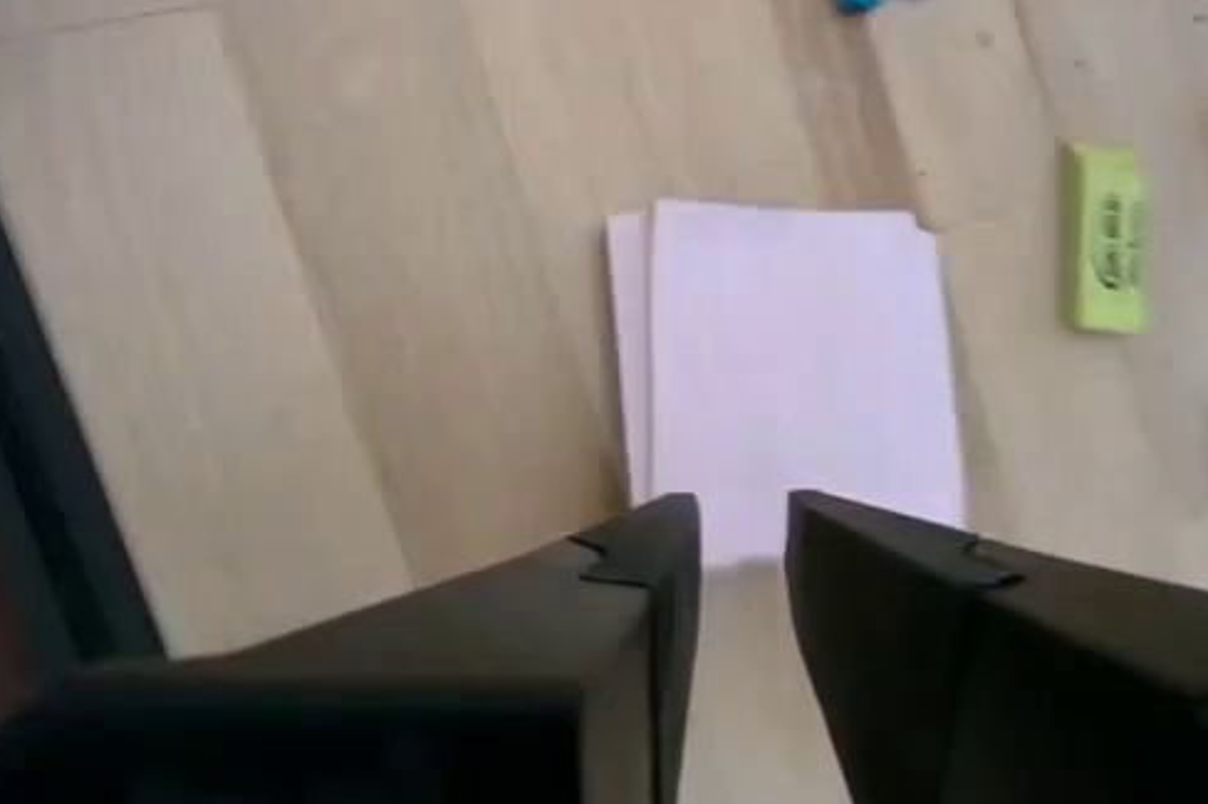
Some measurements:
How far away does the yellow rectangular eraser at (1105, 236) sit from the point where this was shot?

about 8.7 inches

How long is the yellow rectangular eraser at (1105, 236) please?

about 2.1 inches

